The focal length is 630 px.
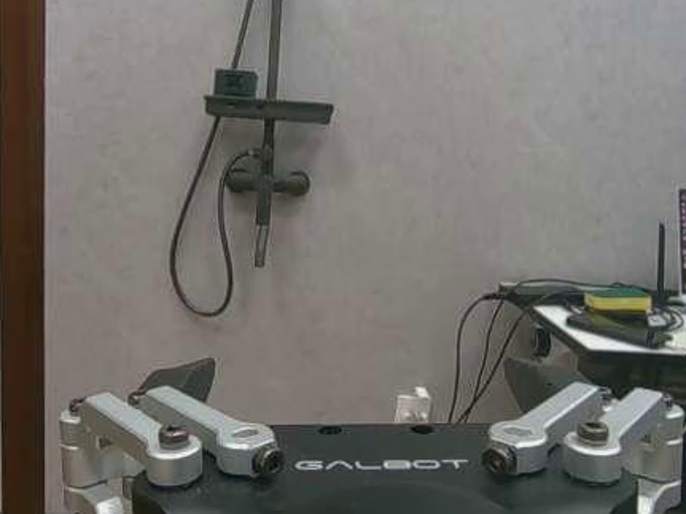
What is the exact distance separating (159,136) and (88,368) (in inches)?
23.86

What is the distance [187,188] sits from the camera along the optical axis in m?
1.493

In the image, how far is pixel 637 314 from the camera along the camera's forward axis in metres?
1.226

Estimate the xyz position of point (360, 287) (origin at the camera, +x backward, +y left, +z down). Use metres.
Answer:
(-1.557, -0.043, 0.074)

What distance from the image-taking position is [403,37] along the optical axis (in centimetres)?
145.8

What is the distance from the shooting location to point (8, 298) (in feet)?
2.400

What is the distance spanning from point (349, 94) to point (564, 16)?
1.780ft

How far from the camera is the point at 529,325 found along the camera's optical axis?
153.6 cm

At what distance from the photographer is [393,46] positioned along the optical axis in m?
1.462

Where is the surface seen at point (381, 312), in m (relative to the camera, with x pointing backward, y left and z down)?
(-1.571, -0.094, 0.137)

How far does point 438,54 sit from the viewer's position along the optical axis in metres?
1.470

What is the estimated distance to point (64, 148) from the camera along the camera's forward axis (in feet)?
4.808

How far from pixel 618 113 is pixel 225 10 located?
97.3 cm

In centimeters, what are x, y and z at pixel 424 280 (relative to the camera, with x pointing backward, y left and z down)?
(-156.3, -20.0, 5.8)

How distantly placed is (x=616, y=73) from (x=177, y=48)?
104.9cm

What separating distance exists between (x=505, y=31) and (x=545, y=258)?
0.561 m

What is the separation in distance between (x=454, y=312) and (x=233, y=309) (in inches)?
21.61

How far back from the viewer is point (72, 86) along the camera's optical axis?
4.731 feet
